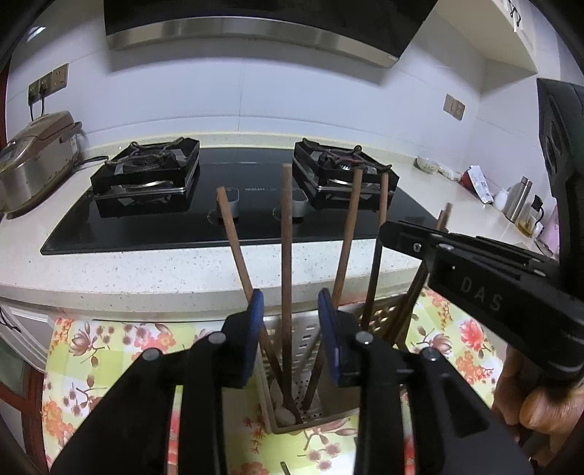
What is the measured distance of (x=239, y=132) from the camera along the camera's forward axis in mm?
673

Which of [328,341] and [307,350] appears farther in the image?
[307,350]

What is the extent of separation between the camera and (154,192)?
1.158 feet

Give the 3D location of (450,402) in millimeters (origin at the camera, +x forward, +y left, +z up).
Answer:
(48, -56, -56)

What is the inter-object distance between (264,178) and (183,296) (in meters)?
0.315

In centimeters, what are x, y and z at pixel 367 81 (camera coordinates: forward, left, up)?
(64.0, -28.3, 58.7)

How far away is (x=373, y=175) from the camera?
45.9 centimetres

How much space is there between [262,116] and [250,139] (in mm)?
89

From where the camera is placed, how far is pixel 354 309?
18.0 centimetres

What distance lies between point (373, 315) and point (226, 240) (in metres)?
0.202

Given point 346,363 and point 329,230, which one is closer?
point 346,363

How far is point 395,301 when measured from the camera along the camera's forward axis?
0.596 feet

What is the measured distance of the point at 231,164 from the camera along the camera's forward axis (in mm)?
503

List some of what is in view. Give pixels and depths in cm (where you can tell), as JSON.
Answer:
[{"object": "speckled counter", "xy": [145, 270], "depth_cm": 22.9}, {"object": "black two-burner gas hob", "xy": [258, 216], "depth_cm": 34.3}, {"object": "perforated cream utensil holder", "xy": [310, 335], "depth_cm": 17.7}, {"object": "floral tablecloth", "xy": [109, 350]}, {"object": "range hood", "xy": [255, 29]}, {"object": "rice cooker", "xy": [33, 160]}]

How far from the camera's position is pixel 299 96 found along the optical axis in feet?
2.108

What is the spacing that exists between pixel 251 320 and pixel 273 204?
0.295 m

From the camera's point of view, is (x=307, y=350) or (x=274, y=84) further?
(x=274, y=84)

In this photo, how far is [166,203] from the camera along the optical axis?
342 millimetres
